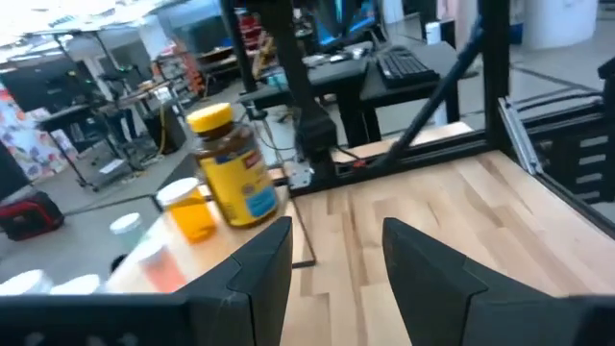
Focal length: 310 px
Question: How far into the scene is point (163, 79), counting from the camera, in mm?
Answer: Approx. 4423 mm.

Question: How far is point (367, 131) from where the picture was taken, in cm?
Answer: Approx. 110.5 cm.

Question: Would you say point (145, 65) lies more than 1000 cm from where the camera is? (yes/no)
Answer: No.

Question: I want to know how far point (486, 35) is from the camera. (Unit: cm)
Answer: Approx. 52.1 cm.

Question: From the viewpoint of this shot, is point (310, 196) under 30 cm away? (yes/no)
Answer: No.

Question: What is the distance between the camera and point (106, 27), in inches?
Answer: Approx. 157.1 in.

